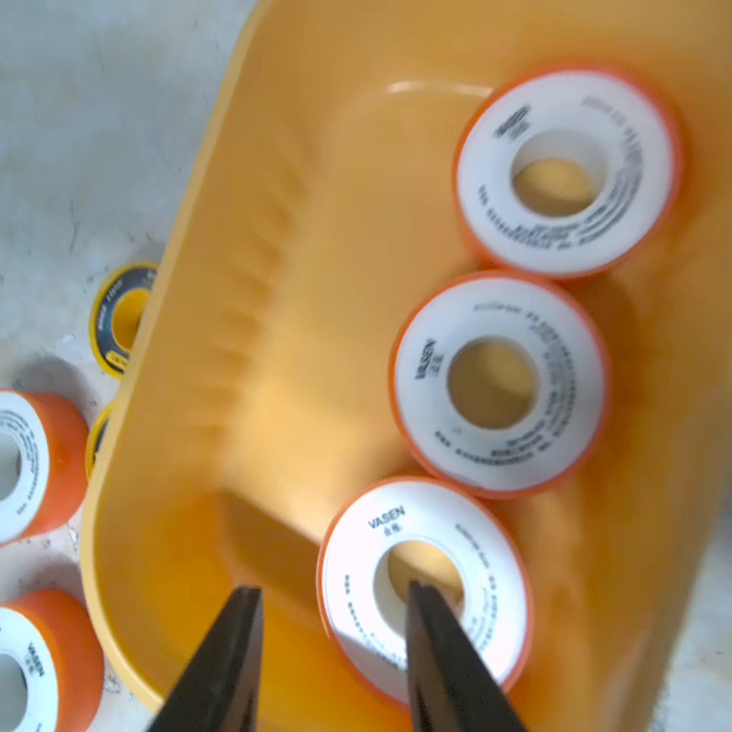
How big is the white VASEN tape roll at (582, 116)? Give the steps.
Physical size ≈ 6.6 cm
Edge pixels: (549, 71), (588, 274)
Size in the image = √((588 − 549)² + (274 − 71)²) = 207 px
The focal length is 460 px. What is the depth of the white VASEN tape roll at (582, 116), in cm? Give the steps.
Depth = focal length × physical size ÷ size in the image = 460 × 6.6 ÷ 207 = 14.7 cm
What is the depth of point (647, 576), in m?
0.115
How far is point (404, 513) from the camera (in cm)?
15.7
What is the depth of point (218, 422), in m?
0.198
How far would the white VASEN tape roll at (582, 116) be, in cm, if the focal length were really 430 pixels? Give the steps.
Depth = focal length × physical size ÷ size in the image = 430 × 6.6 ÷ 207 = 13.7 cm
